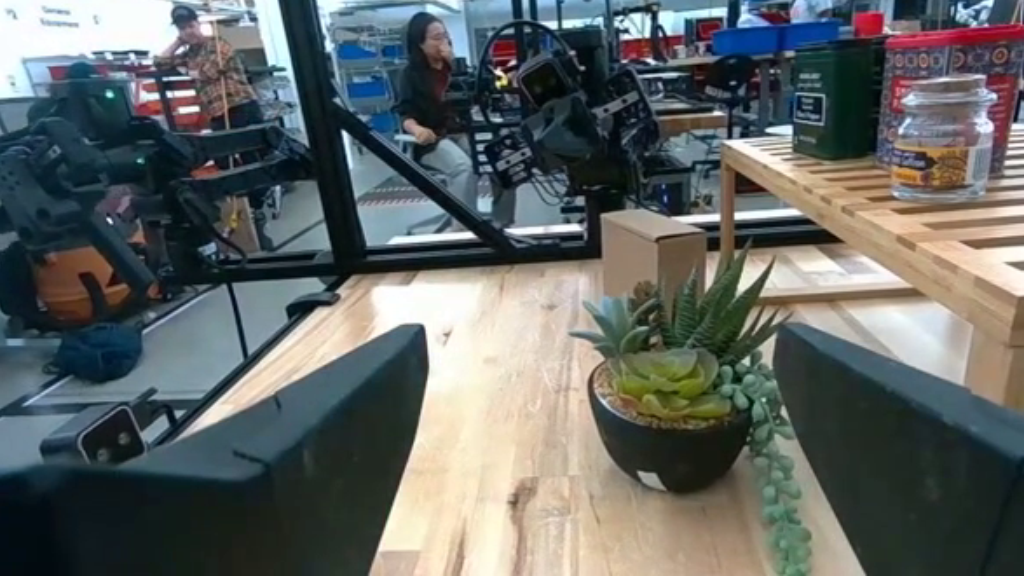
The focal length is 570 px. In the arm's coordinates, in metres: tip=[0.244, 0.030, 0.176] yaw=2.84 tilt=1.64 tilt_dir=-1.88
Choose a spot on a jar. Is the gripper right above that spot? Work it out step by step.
Jar: at (946, 131)
Spot straight below the gripper: below the image
Gap right in the image ≈ 0.182 m
Gap up in the image ≈ 0.178 m
Image right, in the arm's axes = (cos(yaw), sin(yaw)) = (cos(2.84), sin(2.84)) = (-0.955, 0.297)
Image up, in the arm's axes = (-sin(yaw), cos(yaw)) = (-0.297, -0.955)
Move = gap right × image right + gap up × image up = 0.182 × (-0.955, 0.297) + 0.178 × (-0.297, -0.955) = (-0.227, -0.116) m
Goal = tip + move = (0.244, 0.030) + (-0.227, -0.116) = (0.017, -0.086) m
Distance to move = √((-0.227)² + (-0.116)²) = 0.255 m
Lined up (within 0.02 m)? 0.255 ≥ 0.02, so no
